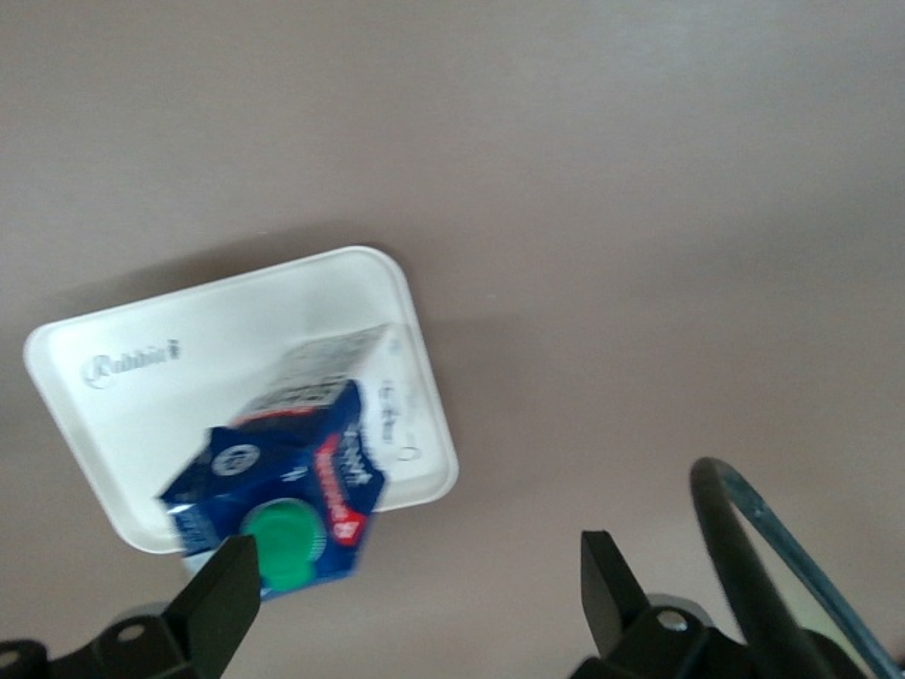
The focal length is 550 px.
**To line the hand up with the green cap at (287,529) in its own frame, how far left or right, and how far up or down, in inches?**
2.3 in to the left / 1.0 in down

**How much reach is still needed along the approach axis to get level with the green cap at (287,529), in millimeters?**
63 mm

